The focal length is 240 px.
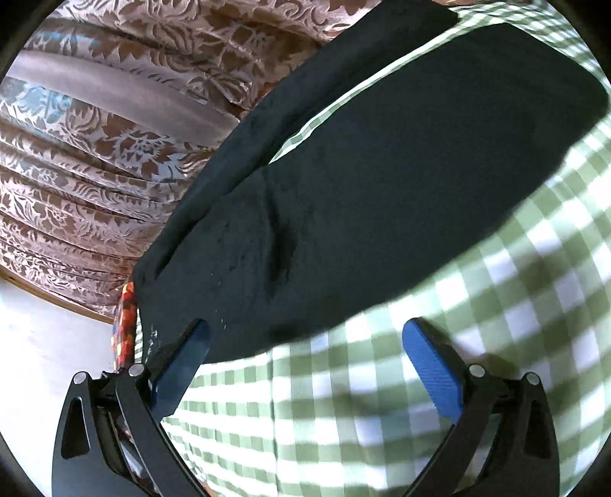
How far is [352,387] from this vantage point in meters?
0.107

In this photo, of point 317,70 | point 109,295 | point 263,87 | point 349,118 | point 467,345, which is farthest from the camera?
point 109,295

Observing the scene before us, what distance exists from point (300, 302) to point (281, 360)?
41 millimetres

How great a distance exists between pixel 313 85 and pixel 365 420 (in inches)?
12.41

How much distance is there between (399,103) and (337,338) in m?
0.174

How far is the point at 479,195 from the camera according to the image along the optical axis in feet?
0.301

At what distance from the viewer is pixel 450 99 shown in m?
0.110

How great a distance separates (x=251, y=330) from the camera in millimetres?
171

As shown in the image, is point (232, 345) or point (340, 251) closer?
point (340, 251)

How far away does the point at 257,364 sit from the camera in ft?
0.519

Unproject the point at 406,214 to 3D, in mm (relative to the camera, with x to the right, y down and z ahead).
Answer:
(55, -23, 118)

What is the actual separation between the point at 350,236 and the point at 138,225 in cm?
62.7

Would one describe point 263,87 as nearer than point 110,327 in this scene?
Yes

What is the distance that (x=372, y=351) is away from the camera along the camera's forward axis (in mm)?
108

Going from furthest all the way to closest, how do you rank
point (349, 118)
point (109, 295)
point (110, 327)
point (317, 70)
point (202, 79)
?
point (110, 327), point (109, 295), point (202, 79), point (317, 70), point (349, 118)

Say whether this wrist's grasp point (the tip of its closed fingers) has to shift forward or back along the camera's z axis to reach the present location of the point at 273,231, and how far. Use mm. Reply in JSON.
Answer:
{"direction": "forward", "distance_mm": 58}

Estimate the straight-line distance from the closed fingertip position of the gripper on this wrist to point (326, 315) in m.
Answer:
0.013

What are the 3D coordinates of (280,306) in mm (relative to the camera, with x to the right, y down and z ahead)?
(-17, 35, 159)

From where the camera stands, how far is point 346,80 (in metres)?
0.204

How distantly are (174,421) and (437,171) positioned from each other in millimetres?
391

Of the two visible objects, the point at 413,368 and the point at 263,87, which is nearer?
the point at 413,368

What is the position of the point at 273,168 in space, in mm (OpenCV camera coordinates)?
(-32, -89, 227)

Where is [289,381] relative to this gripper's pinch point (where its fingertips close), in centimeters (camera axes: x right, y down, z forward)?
(-1.1, 4.2, 0.4)

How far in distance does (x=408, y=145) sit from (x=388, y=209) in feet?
0.159

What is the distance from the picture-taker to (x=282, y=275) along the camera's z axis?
167 mm

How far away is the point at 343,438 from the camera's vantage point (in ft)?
0.312

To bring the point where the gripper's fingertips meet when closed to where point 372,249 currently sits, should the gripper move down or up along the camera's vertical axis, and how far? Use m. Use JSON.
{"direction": "up", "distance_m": 0.040}
